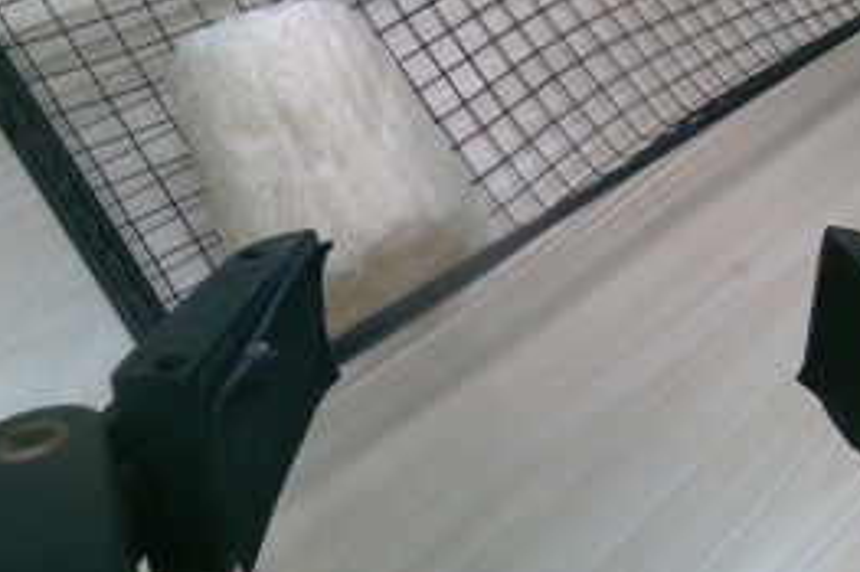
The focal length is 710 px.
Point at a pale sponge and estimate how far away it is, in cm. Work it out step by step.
Pixel: (325, 155)
Endpoints: (229, 18), (396, 295)
Size in pixels = sqrt((396 - 229)^2 + (295 - 18)^2) = 323 px
True size ≈ 8.0 cm
Depth = focal length * true size / size in pixels = 710 * 8.0 / 323 = 17.6 cm
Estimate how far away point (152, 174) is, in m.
0.212
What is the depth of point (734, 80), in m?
0.300
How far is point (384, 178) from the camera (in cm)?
16.5
